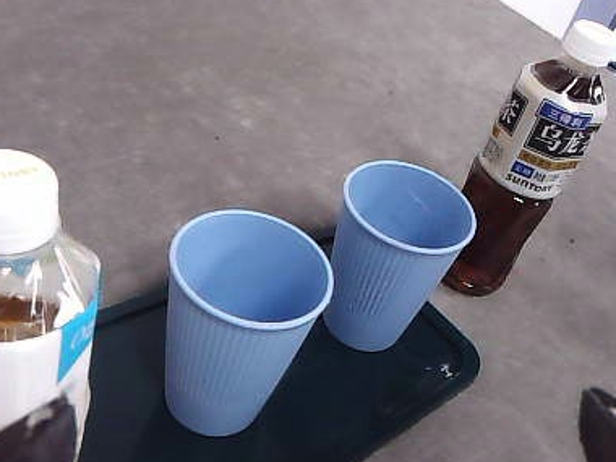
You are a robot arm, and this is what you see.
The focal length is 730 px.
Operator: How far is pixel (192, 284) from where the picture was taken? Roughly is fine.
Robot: about 40 cm
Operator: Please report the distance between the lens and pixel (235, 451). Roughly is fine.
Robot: about 42 cm
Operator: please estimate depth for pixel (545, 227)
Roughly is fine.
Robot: about 68 cm
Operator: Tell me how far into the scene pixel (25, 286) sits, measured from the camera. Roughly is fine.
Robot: about 24 cm
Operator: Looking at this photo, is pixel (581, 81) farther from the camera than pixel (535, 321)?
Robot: nope
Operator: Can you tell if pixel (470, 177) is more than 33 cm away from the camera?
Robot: yep
